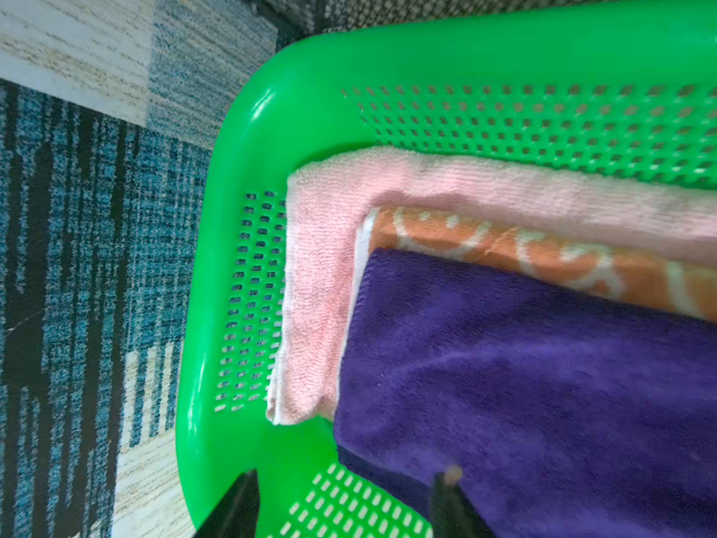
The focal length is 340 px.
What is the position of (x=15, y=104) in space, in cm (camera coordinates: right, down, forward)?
(-16.8, -7.5, 15.6)

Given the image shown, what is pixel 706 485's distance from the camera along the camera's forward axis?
0.126m

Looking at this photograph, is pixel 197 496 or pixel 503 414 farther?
pixel 197 496

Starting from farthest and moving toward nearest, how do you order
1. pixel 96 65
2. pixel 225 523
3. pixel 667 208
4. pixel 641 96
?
pixel 96 65
pixel 667 208
pixel 641 96
pixel 225 523

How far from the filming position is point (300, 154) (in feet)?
0.625

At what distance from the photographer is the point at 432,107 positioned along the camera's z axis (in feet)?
0.503

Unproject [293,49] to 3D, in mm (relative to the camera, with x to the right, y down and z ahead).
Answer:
(-31, -95, 154)

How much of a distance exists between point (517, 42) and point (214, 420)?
229mm

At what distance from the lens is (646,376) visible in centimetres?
13.1

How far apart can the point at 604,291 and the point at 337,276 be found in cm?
13.4

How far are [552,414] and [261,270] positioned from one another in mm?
166

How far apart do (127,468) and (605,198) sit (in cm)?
33.7

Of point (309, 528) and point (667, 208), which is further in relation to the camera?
point (309, 528)

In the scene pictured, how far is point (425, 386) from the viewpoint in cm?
17.5

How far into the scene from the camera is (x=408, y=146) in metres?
0.192

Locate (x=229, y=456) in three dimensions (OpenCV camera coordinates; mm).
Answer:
(-81, 108, 207)

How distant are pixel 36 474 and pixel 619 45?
0.330 m

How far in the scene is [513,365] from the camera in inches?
6.01

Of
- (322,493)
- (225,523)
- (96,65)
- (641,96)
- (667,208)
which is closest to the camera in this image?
(225,523)

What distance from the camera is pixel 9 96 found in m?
0.153

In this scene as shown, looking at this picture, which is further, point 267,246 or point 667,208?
point 267,246

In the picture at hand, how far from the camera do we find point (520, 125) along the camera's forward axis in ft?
0.486

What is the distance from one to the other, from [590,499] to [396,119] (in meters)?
0.179
